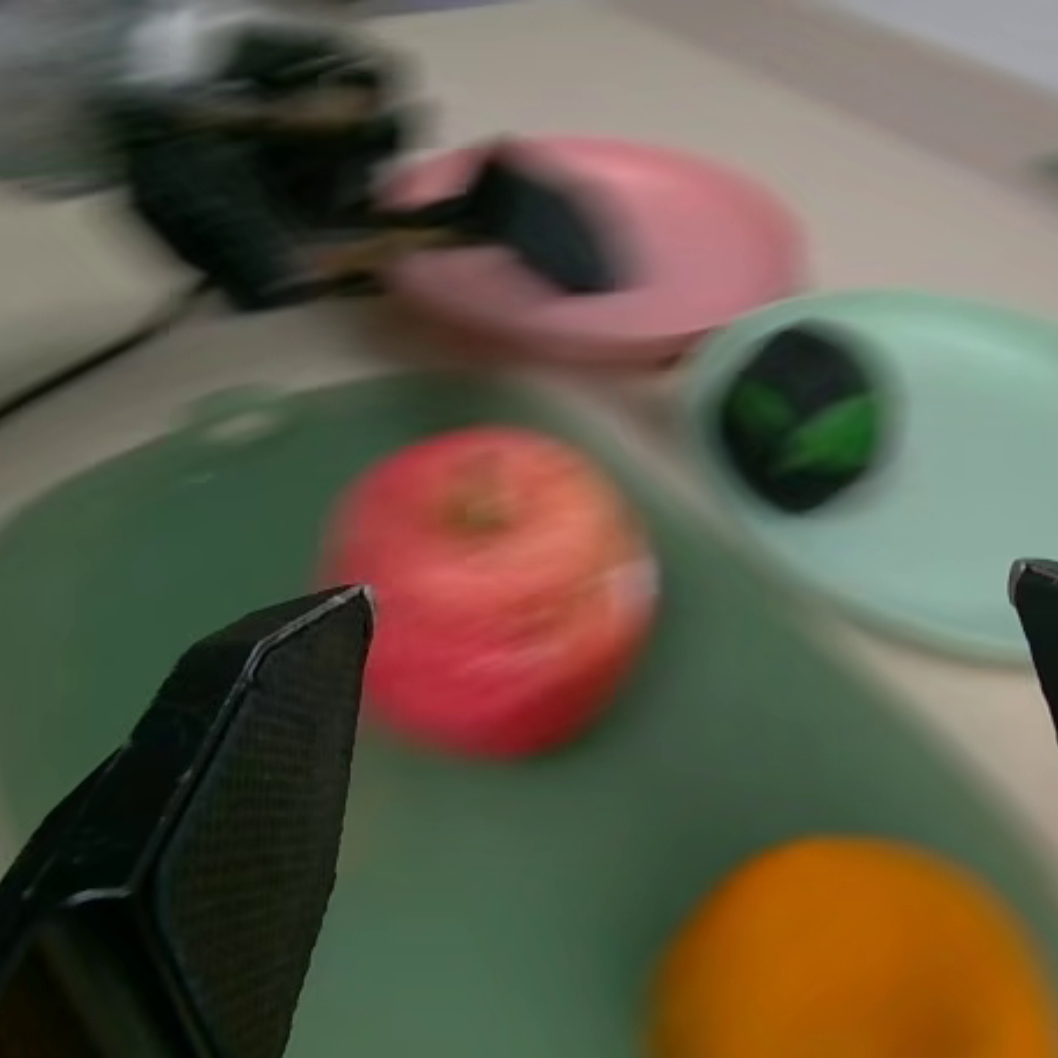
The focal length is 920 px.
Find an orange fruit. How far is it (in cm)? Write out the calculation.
Position in the image: (861, 998)
Edge pixels: (657, 975), (1042, 975)
Span in the image = 1042 − 657 = 385 px
Actual span ≈ 6.9 cm
Depth = focal length × actual span / span in the image = 920 × 6.9 / 385 = 16.5 cm
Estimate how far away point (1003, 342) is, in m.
0.379
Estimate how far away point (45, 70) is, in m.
0.238
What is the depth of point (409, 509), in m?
0.207
